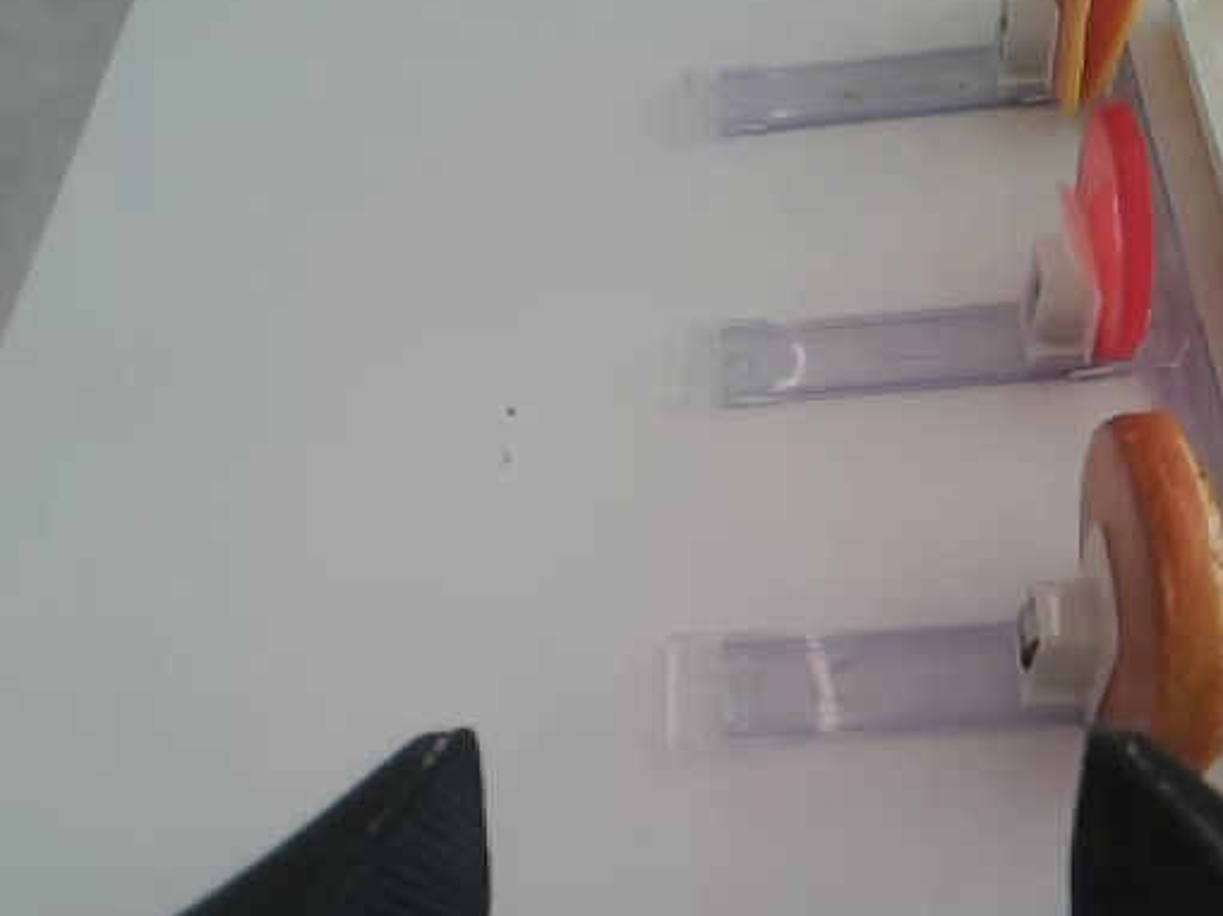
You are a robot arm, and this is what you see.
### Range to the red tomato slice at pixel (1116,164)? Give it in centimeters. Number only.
35.0

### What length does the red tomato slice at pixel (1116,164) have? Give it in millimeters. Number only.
78

